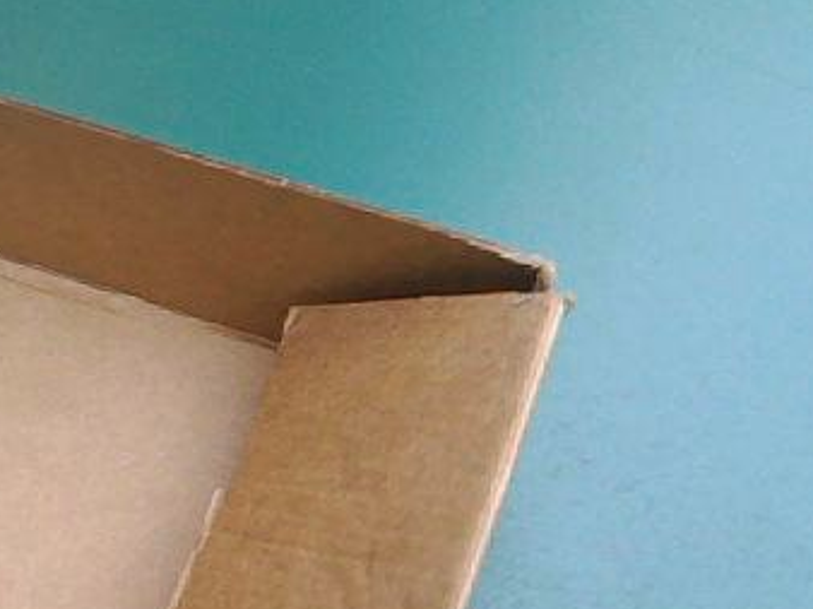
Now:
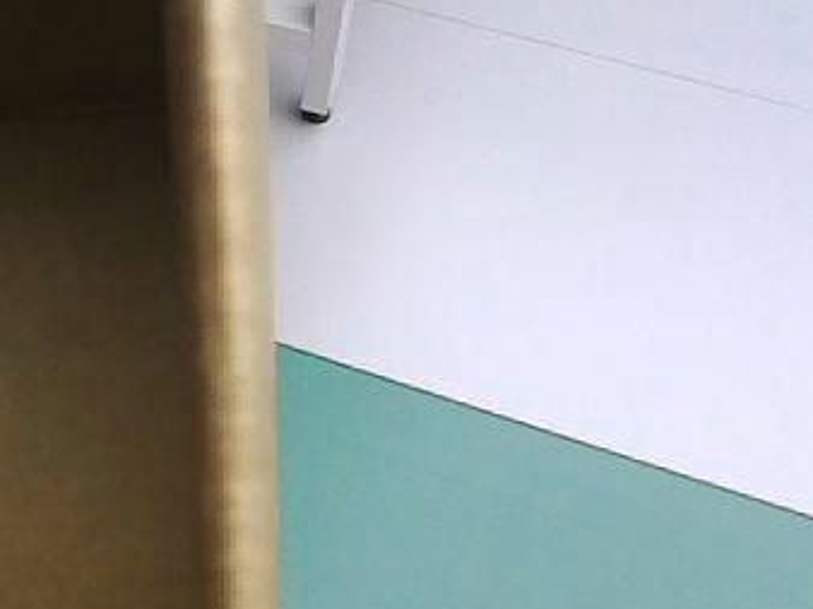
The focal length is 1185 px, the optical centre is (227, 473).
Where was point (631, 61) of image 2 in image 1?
out of view
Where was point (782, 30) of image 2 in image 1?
out of view
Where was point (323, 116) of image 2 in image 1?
out of view
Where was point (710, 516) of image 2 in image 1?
out of view
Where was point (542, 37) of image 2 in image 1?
out of view
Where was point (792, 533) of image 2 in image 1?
out of view
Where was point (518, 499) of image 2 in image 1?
out of view
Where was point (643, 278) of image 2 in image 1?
out of view
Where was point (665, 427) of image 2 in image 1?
out of view
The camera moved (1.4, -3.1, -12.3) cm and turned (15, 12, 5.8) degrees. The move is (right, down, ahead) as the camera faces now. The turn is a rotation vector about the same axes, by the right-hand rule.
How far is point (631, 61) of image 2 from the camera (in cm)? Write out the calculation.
Match in image 1: out of view, so can't triangulate
Depth: about 87.2 cm
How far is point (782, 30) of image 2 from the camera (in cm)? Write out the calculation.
Match in image 1: out of view, so can't triangulate
Depth: about 90.9 cm
